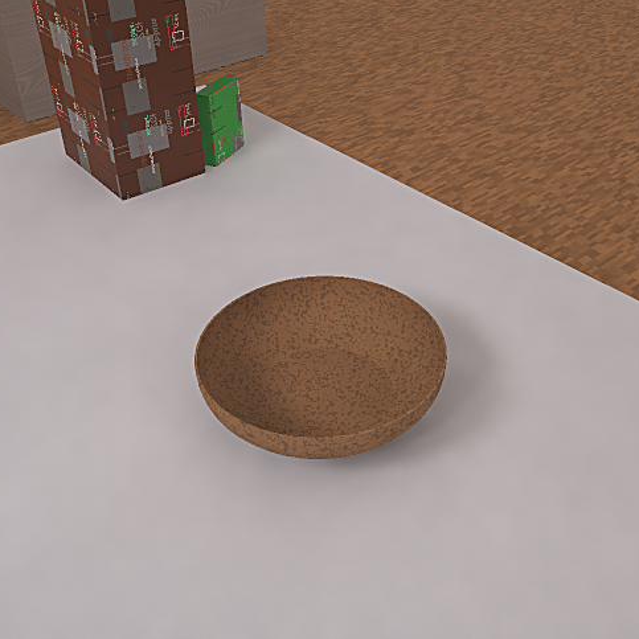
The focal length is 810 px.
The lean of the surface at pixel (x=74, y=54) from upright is 0°.
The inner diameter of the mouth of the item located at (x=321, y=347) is 11 cm.
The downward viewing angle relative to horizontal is 38°.
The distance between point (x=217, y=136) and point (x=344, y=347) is 23 cm.
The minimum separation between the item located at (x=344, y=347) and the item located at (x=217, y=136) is 19 cm.
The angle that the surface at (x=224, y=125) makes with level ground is 90°.
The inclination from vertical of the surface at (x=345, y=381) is 90°.
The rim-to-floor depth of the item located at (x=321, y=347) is 3 cm.
